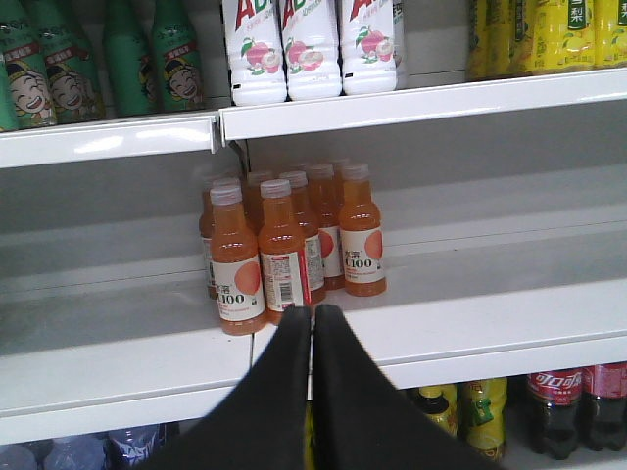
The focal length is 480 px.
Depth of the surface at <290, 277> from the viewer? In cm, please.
Approx. 64.4 centimetres
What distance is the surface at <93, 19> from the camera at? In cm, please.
Approx. 73.9 centimetres
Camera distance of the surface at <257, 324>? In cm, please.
Approx. 65.8 centimetres
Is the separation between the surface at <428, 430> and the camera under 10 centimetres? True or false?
True
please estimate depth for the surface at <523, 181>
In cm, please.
Approx. 87.7 centimetres
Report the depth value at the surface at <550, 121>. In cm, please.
Approx. 85.1 centimetres
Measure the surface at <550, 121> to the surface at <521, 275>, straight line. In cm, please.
Approx. 29.1 centimetres
